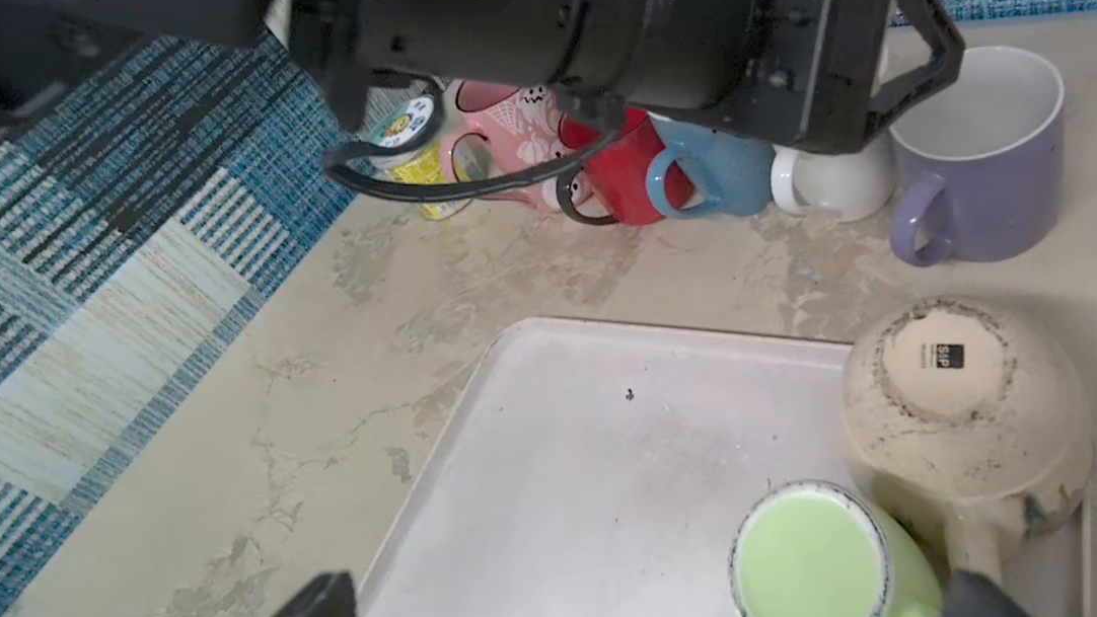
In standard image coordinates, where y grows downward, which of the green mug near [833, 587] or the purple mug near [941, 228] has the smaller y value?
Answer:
The purple mug
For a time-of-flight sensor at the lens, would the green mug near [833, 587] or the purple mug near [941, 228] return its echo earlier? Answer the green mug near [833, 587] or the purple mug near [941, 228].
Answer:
The green mug
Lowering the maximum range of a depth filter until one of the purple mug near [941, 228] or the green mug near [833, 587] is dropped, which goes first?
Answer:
The purple mug
